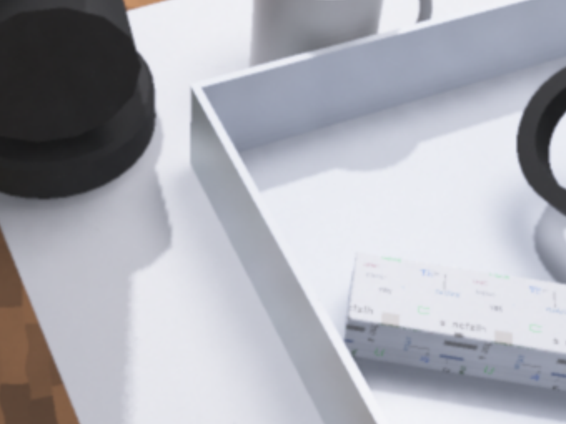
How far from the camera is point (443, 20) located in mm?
698

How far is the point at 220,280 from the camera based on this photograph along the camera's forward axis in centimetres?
64.7

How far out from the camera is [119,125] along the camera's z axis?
0.674 metres

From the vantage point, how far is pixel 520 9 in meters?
0.723

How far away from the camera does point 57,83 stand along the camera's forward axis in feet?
2.010

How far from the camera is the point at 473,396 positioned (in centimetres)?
60.6

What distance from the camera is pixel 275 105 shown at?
2.258 ft
